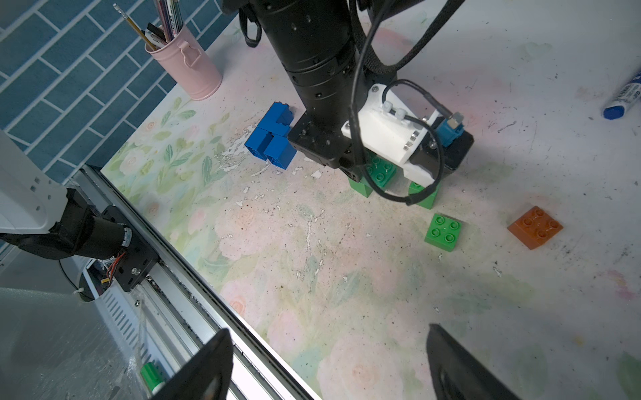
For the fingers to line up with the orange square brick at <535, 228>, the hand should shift 9 in to the right.
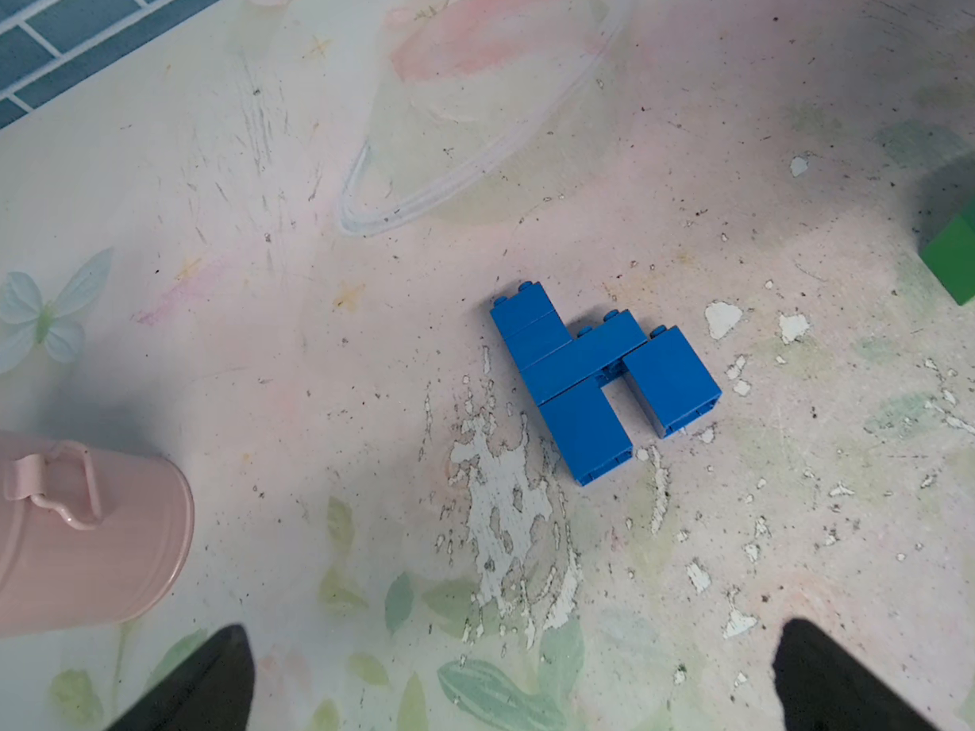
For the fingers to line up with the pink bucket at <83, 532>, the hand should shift 8 in to the left.
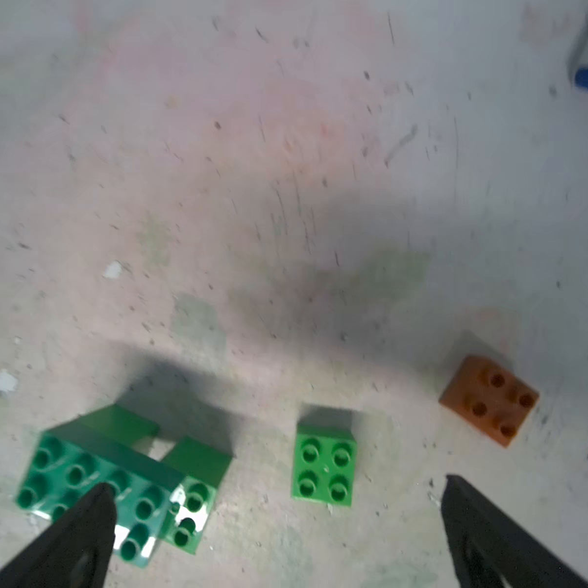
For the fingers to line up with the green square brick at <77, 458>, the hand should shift 3 in to the left.
